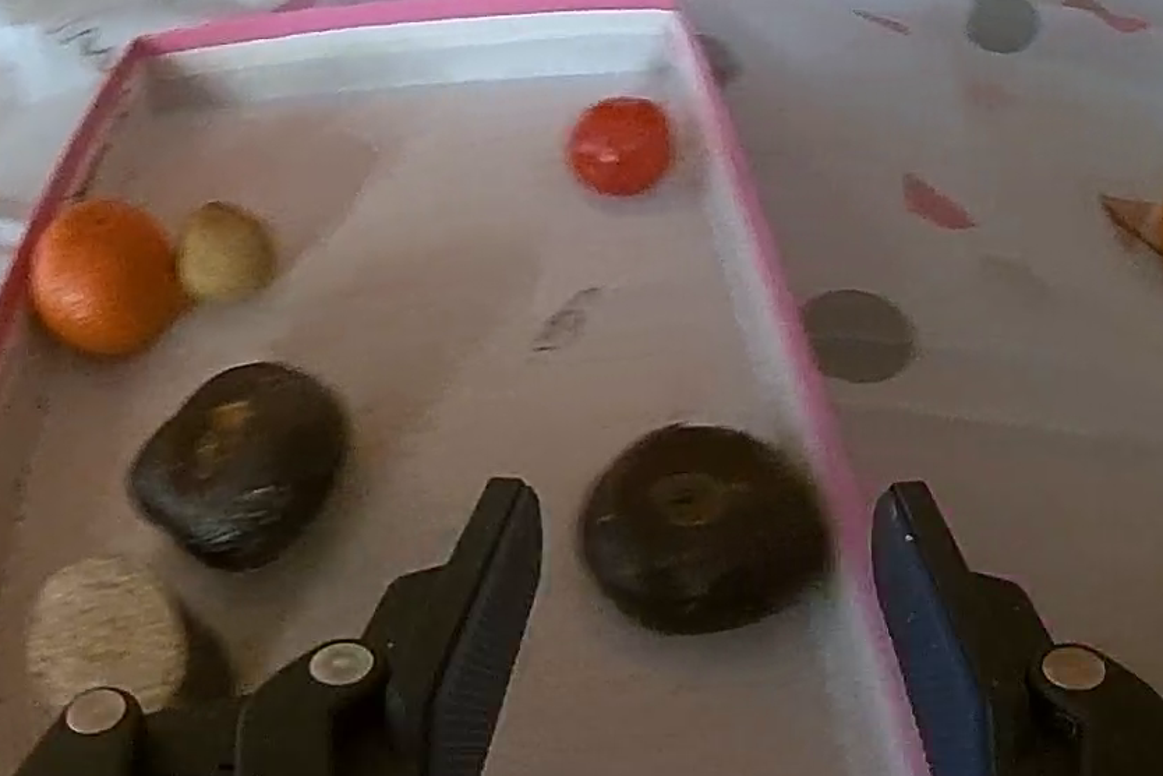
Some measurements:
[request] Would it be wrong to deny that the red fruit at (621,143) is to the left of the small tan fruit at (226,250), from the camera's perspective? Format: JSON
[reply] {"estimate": "no"}
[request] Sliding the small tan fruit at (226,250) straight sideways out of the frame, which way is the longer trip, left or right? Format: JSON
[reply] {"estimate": "right"}
